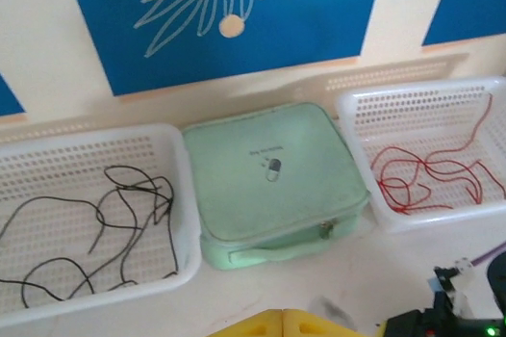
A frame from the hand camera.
1. Set the gripper width for the mint-green case located at (280, 185): how wide is it? I need it in mm. Roughly is fine. Leave out the unit.
235
2. Guess how far the white basket located at (423, 117) is from the lens. I need it in mm. Roughly is fine. Leave out the unit.
715
3. Range to the mint-green case located at (280, 185)? I need it in mm. Roughly is fine. Leave out the unit.
545
